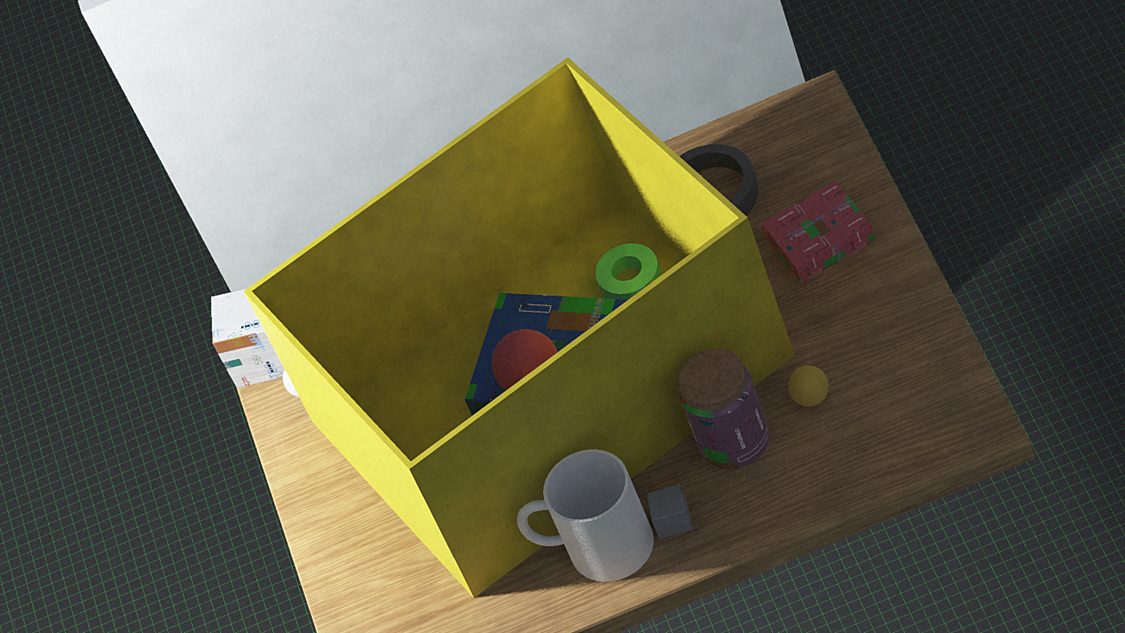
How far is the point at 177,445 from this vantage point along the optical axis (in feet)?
15.867

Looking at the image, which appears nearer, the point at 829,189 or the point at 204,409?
the point at 829,189

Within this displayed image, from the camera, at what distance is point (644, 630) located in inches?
175.40

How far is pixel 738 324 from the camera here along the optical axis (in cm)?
341.0

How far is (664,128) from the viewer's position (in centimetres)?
418.9

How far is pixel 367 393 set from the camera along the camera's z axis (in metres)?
3.598

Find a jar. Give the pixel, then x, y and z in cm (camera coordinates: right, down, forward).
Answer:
(723,409), at (15.3, 8.8, 335.2)

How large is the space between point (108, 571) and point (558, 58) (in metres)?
1.111

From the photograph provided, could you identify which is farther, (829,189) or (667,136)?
(667,136)

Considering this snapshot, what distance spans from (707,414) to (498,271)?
36.4 centimetres

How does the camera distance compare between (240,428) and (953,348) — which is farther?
(240,428)

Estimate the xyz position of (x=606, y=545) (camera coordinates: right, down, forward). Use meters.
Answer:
(0.041, 0.216, 3.336)

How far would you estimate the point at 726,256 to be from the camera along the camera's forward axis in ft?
10.955

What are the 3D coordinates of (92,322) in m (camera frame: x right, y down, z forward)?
(-0.666, 0.009, 5.015)

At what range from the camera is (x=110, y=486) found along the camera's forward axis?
4.822 meters

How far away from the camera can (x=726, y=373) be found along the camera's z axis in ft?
11.013

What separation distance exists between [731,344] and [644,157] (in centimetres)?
21.0

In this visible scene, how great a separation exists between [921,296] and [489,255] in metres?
0.444
